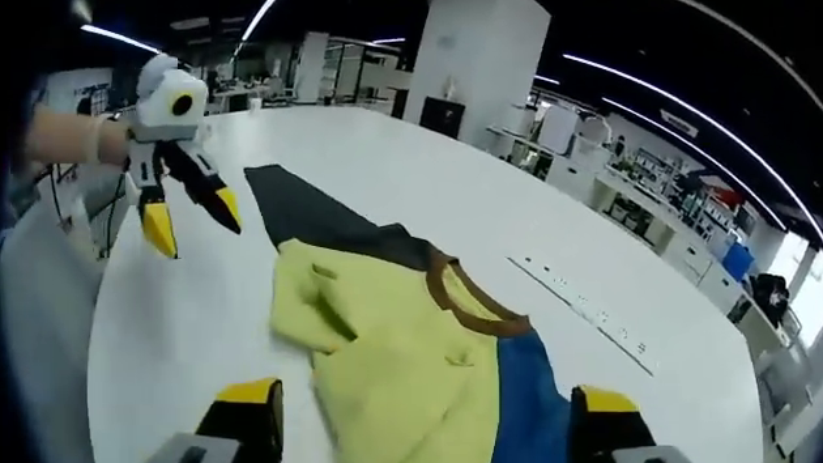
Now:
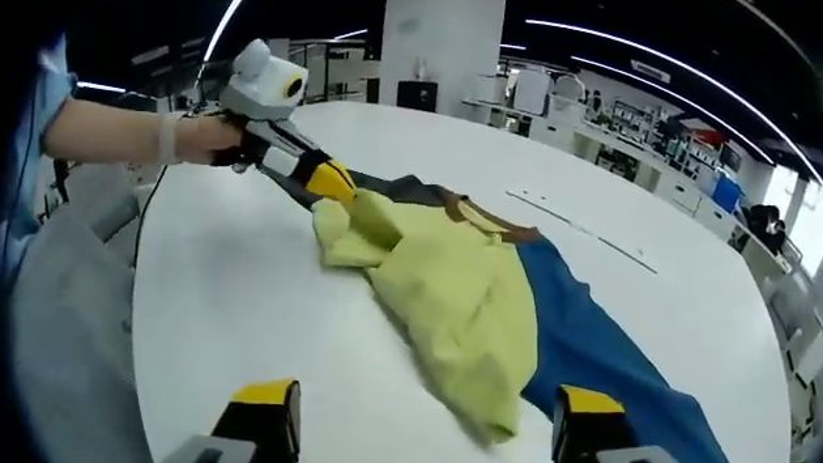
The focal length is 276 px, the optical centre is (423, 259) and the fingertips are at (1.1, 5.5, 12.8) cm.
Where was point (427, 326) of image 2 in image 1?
[357, 456]
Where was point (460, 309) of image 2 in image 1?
[400, 441]
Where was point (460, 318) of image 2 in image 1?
[397, 452]
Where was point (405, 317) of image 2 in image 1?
[338, 433]
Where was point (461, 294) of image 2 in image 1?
[407, 422]
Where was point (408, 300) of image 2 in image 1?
[343, 417]
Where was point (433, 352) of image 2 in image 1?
out of view
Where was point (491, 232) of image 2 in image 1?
[473, 319]
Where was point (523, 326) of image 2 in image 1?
[474, 457]
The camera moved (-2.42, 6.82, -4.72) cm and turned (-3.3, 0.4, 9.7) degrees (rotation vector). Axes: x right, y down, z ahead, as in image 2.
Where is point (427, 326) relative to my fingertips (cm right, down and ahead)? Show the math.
Same point in image 1: (357, 456)
Lens distortion: too large to triangulate
Depth ~ 18.7 cm
Right of the camera ~ 0.2 cm
Down from the camera ~ 4.7 cm
From the fingertips = (right, down, depth) - fingertips = (0.2, 4.7, 18.7) - (1.1, 5.5, 12.8) = (-0.9, -0.8, 5.9) cm
If I closed now, would that point be between the fingertips? no
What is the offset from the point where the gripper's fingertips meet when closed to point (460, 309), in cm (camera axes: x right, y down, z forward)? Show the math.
Same point in image 1: (400, 441)
Lens distortion: too large to triangulate
Depth ~ 19.7 cm
Right of the camera = (x - centre x) * depth / focal length = (460 - 423) * 19.7 / 276 = 2.6 cm
Down from the camera = (y - centre y) * depth / focal length = (309 - 259) * 19.7 / 276 = 3.6 cm
From the fingertips = (right, down, depth) - fingertips = (2.6, 3.6, 19.7) - (1.1, 5.5, 12.8) = (1.5, -1.9, 6.9) cm
If I closed now, would that point be between the fingertips? no
